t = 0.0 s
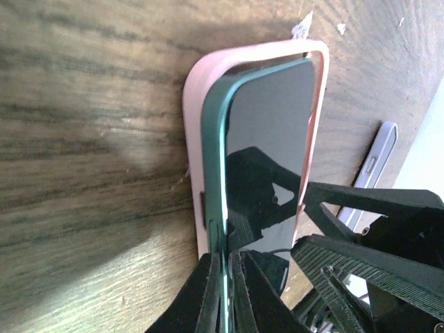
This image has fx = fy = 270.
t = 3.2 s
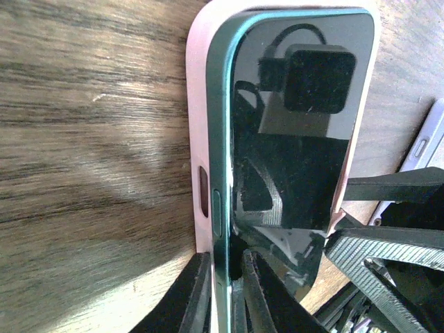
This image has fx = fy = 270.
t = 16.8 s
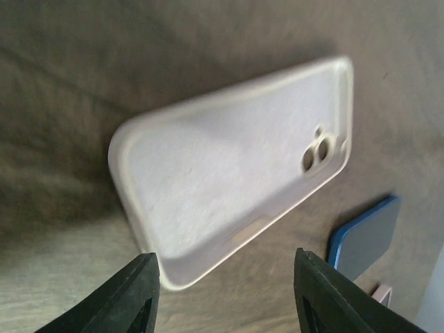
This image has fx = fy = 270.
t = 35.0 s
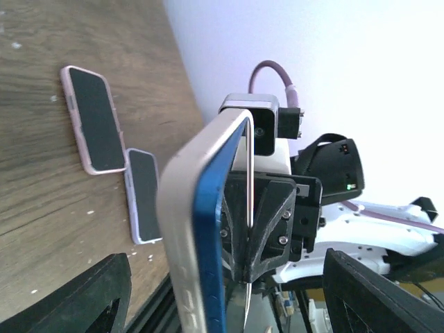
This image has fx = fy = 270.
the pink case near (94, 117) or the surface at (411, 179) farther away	the surface at (411, 179)
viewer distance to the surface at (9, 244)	25.6 centimetres
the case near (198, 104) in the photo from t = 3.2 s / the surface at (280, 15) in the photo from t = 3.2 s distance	2.9 centimetres
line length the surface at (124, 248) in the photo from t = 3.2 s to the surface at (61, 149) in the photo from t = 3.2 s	3.7 centimetres
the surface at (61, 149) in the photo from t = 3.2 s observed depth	5.9 centimetres
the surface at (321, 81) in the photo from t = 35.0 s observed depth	71.6 centimetres
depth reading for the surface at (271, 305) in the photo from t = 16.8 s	19.7 centimetres
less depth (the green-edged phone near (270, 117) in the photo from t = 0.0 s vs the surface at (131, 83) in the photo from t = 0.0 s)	the surface at (131, 83) in the photo from t = 0.0 s
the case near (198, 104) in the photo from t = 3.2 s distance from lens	7.1 centimetres
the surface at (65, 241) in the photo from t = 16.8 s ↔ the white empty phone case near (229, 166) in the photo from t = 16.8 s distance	7.4 centimetres
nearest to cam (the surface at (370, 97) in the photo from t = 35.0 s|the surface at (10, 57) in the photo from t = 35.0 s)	the surface at (10, 57) in the photo from t = 35.0 s
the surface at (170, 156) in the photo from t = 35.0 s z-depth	57.0 centimetres
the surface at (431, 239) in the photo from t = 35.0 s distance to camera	36.8 centimetres
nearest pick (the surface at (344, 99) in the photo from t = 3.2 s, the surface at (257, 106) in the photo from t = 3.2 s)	the surface at (257, 106) in the photo from t = 3.2 s
